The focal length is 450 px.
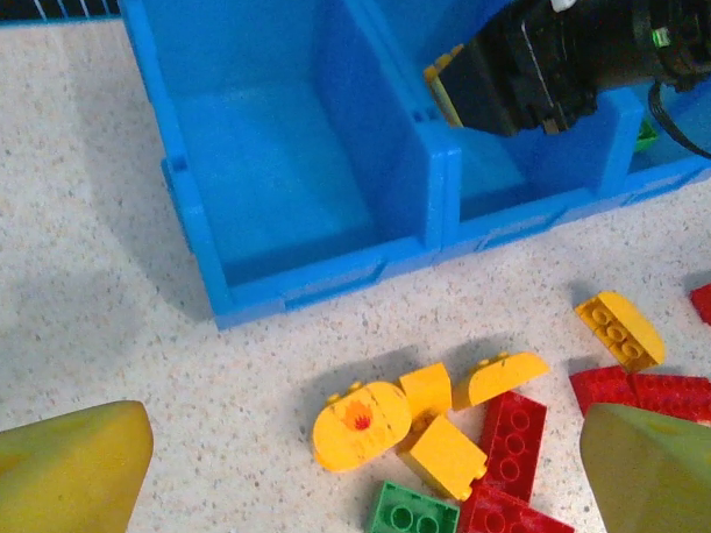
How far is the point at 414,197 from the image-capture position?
11.51 inches

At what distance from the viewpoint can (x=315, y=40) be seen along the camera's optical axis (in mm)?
377

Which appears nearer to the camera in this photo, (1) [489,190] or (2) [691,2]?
(2) [691,2]

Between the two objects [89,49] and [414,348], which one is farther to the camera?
[89,49]

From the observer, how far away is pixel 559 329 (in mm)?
355

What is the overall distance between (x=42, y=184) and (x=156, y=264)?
111 mm

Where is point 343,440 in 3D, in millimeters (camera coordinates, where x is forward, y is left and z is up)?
(266, 7, -102)

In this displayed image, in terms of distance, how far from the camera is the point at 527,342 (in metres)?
0.346

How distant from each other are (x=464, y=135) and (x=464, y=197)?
0.233ft

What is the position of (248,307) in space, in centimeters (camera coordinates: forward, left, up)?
(26.7, 6.3, -2.4)

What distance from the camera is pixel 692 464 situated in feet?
0.212

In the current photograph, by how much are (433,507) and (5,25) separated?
0.535m

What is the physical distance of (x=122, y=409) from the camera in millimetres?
85

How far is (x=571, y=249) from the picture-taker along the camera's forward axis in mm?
391

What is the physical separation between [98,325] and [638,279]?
0.426 m

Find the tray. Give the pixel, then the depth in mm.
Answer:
[324,288], 288 mm

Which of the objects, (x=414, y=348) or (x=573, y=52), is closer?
(x=573, y=52)

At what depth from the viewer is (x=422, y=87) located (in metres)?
0.286
